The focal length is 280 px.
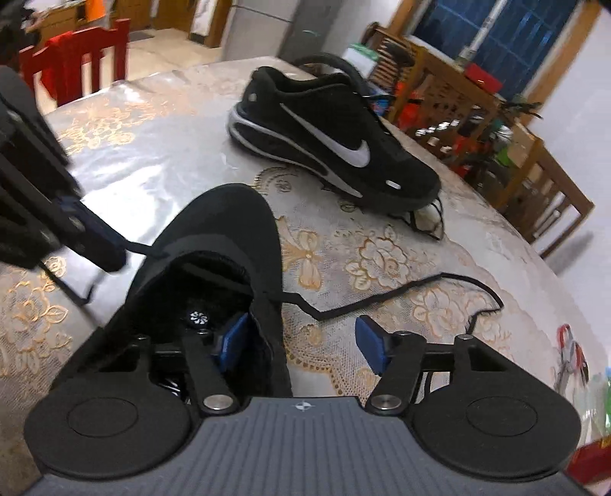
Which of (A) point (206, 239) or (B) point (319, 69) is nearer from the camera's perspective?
(A) point (206, 239)

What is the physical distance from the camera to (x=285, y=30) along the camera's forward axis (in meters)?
1.465

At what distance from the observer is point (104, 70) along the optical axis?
1602 millimetres

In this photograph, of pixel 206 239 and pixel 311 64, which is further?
pixel 311 64

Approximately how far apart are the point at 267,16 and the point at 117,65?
1343 mm

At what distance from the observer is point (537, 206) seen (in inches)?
35.29

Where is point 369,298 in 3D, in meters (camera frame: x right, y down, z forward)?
(0.063, 0.048, 0.270)

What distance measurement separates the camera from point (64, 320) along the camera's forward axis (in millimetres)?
155

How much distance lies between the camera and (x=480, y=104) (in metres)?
0.868

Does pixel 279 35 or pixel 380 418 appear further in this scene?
pixel 279 35

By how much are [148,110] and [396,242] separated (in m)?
0.386

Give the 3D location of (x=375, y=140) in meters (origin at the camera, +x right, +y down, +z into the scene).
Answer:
(0.081, -0.124, 0.303)

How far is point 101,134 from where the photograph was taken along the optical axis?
0.274 m

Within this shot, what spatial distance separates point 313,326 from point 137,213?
0.192 metres

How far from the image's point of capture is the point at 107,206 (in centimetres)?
22.6

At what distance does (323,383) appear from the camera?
0.207 metres

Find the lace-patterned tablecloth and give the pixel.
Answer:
(344, 244)

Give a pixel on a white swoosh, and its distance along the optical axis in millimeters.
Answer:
(354,155), 307 millimeters

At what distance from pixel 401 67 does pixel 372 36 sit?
0.809m
